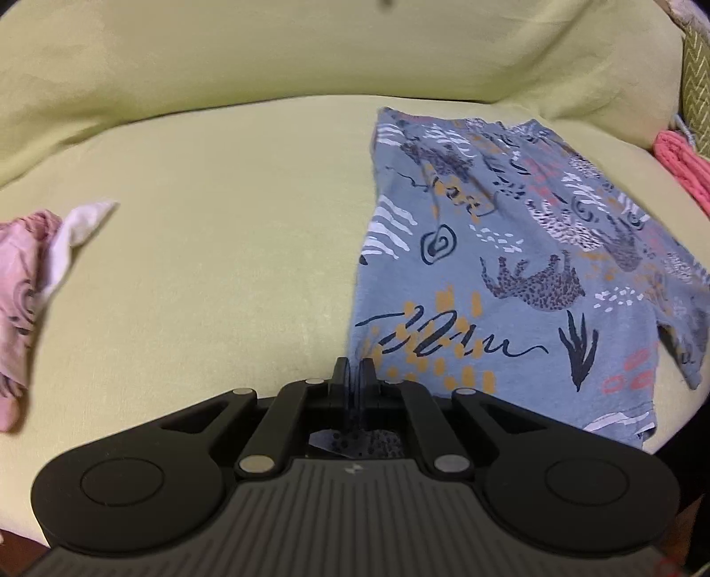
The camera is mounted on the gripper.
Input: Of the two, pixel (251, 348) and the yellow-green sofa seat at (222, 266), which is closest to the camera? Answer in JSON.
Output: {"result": "pixel (251, 348)"}
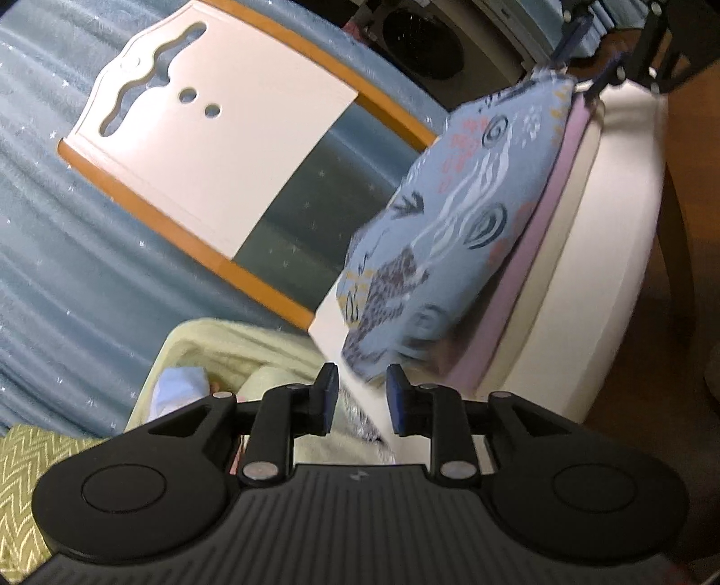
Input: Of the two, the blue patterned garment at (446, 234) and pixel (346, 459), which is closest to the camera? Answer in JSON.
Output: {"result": "blue patterned garment at (446, 234)"}
